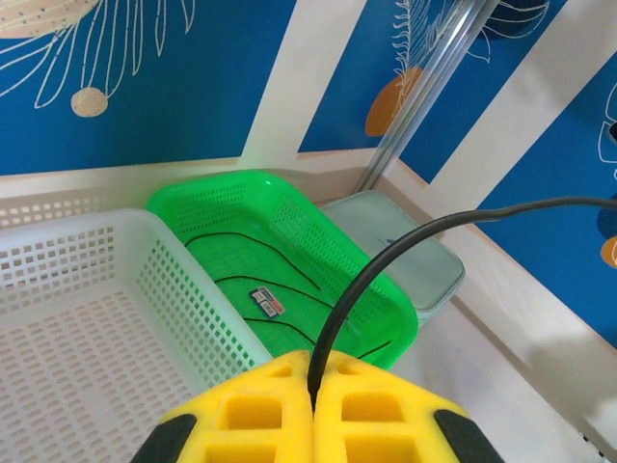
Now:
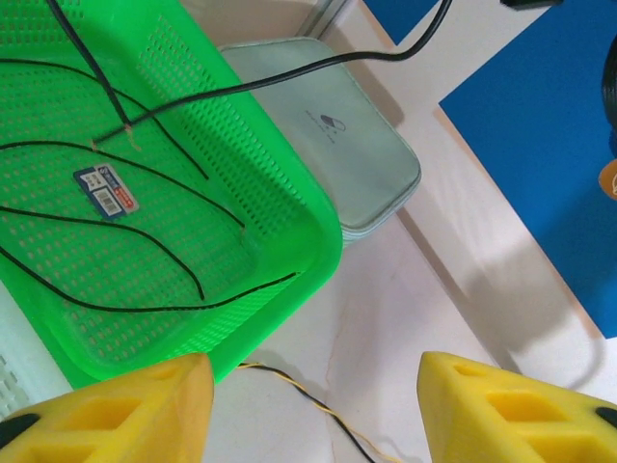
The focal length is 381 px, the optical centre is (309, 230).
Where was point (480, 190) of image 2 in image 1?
[516, 276]
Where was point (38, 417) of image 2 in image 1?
on the gripper
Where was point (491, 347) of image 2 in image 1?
[564, 411]
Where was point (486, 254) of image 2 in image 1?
[535, 327]
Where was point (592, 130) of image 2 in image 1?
[583, 222]
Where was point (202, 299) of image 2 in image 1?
hidden
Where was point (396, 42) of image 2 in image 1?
[428, 182]
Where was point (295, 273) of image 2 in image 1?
[390, 340]
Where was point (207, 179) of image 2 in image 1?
[320, 290]
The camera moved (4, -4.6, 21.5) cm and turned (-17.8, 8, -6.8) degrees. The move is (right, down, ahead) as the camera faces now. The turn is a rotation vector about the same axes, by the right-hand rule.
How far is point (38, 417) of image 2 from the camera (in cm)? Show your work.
Match in image 1: it moves with the camera, so can't triangulate
Depth by eye ≈ 6.4 cm
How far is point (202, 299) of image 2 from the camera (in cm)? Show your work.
Match in image 1: hidden, so can't triangulate
Depth by eye ≈ 35.0 cm
